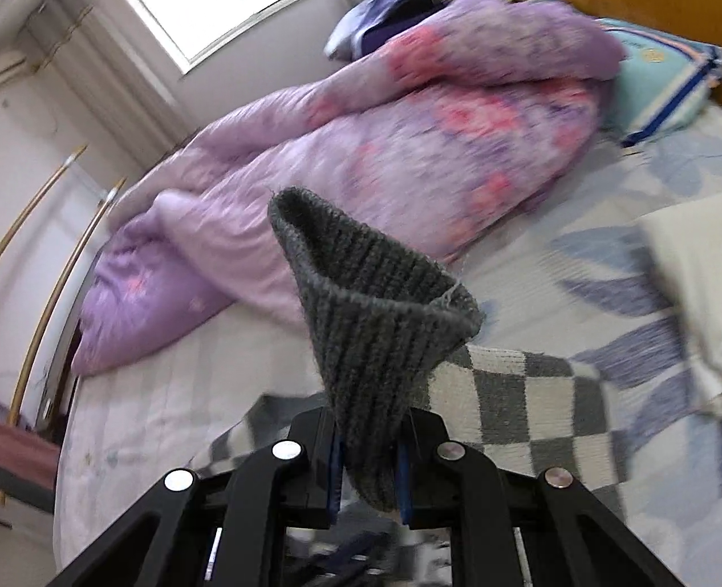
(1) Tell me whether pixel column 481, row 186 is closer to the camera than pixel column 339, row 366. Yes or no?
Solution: No
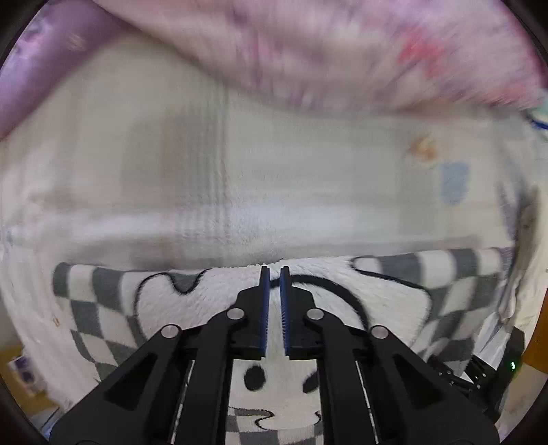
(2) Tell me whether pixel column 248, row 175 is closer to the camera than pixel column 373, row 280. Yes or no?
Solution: No
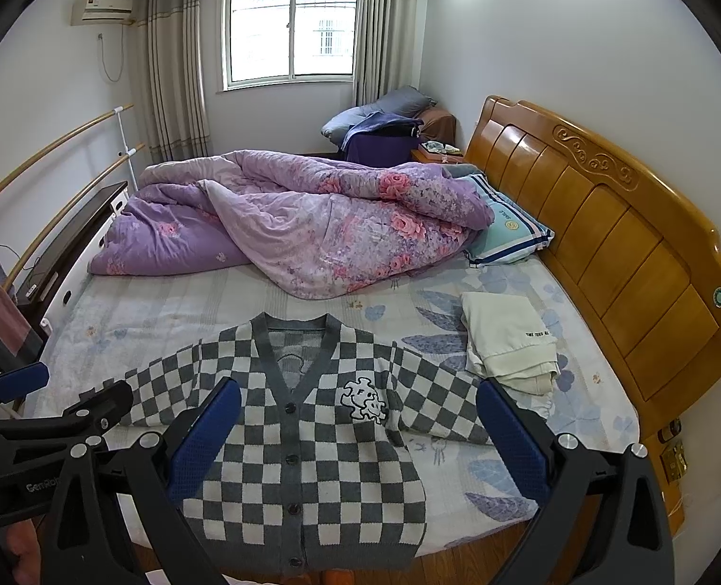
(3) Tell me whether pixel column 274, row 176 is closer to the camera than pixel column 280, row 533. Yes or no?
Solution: No
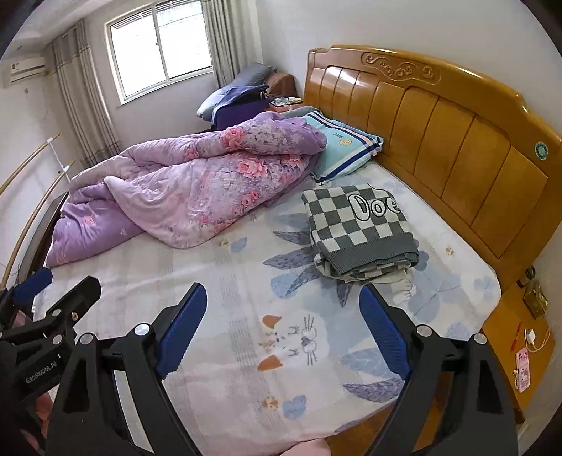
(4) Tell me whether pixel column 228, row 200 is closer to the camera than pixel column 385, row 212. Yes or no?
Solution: No
